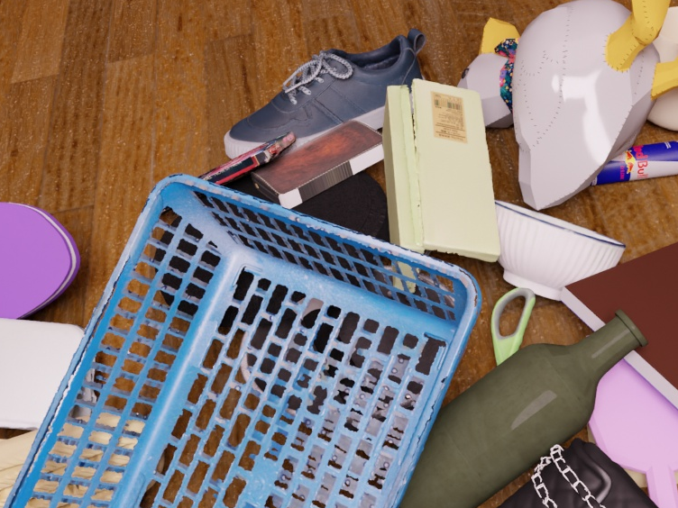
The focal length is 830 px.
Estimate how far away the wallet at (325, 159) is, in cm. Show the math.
Edges: (261, 195), (377, 132)
Real size parallel to the image plane ≈ 12.8 cm
Size in pixels = √((377 - 261)² + (195 - 132)²) = 132 px
Depth = focal length · real size / size in pixels = 830 · 12.8 / 132 = 80.5 cm
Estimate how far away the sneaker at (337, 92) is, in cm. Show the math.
Edges: (227, 155), (423, 34)
Real size parallel to the image plane ≈ 24.0 cm
Size in pixels = √((423 - 227)² + (155 - 34)²) = 230 px
Depth = focal length · real size / size in pixels = 830 · 24.0 / 230 = 86.6 cm
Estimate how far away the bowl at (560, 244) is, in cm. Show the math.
Edges: (495, 205), (624, 250)
Real size parallel to the image plane ≈ 11.7 cm
Size in pixels = √((624 - 495)² + (250 - 205)²) = 137 px
Depth = focal length · real size / size in pixels = 830 · 11.7 / 137 = 70.9 cm
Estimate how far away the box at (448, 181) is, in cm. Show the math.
Edges: (431, 82), (446, 253)
Real size parallel to the image plane ≈ 14.9 cm
Size in pixels = √((446 - 431)² + (253 - 82)²) = 172 px
Depth = focal length · real size / size in pixels = 830 · 14.9 / 172 = 71.9 cm
